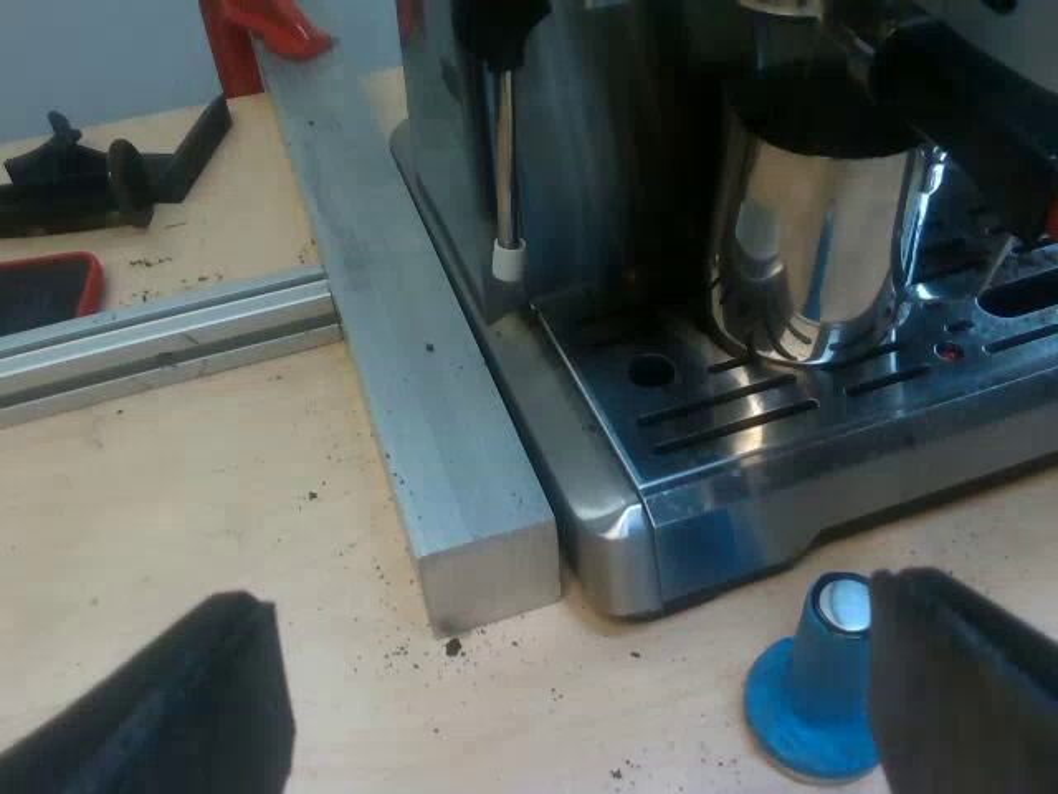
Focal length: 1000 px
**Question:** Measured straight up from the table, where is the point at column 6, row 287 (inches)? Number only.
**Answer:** 0.6

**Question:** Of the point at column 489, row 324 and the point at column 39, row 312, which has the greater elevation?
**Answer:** point at column 489, row 324

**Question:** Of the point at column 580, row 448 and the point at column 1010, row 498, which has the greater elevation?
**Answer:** point at column 580, row 448

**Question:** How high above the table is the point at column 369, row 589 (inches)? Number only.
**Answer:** 0.0

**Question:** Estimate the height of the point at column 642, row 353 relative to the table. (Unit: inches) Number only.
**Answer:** 2.2

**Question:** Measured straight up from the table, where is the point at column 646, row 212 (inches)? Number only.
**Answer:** 3.4

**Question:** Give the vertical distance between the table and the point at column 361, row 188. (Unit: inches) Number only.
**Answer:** 1.9

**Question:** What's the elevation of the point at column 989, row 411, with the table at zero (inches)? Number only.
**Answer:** 2.0

